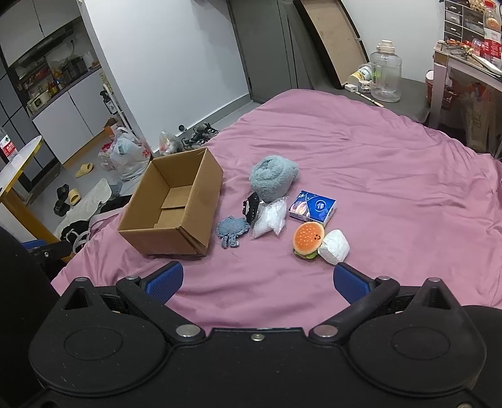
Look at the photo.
Operator: The burger plush width? Give it in mm.
Robot: 47 mm
Operator: Out of the burger plush and the cardboard box at (168, 216), which is closer in?
Robot: the burger plush
